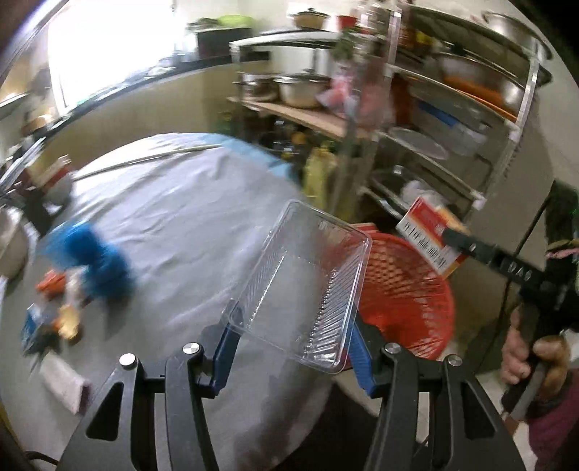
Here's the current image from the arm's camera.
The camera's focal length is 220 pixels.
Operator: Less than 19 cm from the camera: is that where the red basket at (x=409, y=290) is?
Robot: Nope
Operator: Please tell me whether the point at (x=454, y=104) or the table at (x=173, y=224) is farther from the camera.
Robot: point at (x=454, y=104)
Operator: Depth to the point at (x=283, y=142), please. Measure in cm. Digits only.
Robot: 99.2
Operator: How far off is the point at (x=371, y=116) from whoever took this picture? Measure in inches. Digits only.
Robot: 18.6
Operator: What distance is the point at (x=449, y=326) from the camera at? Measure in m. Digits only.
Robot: 0.259
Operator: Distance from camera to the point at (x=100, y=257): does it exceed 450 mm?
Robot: Nope
